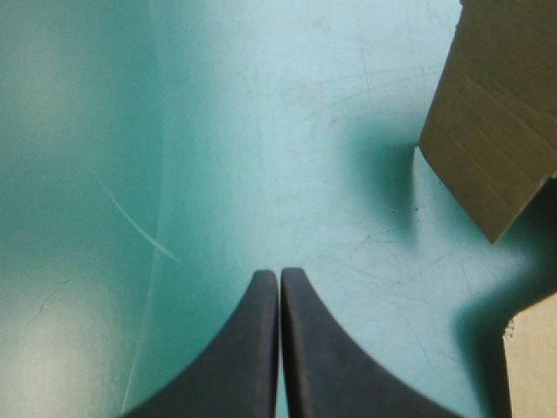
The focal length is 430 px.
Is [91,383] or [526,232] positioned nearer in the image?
[91,383]

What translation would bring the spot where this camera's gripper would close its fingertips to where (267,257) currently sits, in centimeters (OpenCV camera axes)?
(-0.7, 1.7, 17.7)

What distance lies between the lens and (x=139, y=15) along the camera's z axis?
1.097 ft

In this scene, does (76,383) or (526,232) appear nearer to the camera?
(76,383)

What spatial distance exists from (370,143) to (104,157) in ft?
0.635

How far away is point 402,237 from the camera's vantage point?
311 mm

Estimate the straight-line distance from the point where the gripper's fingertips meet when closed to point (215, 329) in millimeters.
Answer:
177

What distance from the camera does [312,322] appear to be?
0.087 meters

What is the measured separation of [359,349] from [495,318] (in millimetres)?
271

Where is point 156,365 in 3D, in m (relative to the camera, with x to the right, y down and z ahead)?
(-0.074, 0.111, 0.272)

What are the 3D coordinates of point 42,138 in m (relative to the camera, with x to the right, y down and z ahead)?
(-0.161, -0.034, 0.301)

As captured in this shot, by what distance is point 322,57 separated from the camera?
13.51 inches

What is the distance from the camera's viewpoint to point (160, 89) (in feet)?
1.051

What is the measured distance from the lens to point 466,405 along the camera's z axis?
0.285 metres

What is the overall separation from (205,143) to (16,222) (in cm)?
13.4

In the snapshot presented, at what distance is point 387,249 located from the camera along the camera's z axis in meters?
0.308

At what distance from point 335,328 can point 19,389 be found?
258 millimetres

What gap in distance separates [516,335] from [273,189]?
7.57 inches

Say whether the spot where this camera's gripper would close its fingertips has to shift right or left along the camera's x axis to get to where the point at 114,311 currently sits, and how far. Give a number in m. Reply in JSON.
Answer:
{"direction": "left", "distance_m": 0.104}

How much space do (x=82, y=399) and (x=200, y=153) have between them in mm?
172

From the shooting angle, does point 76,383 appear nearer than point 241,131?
Yes

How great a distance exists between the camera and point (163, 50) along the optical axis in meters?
0.329

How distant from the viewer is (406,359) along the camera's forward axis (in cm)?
28.9

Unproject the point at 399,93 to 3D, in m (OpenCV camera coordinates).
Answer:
(0.098, -0.075, 0.342)

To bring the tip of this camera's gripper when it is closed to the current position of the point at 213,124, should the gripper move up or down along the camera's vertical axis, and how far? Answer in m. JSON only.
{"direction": "up", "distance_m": 0.078}
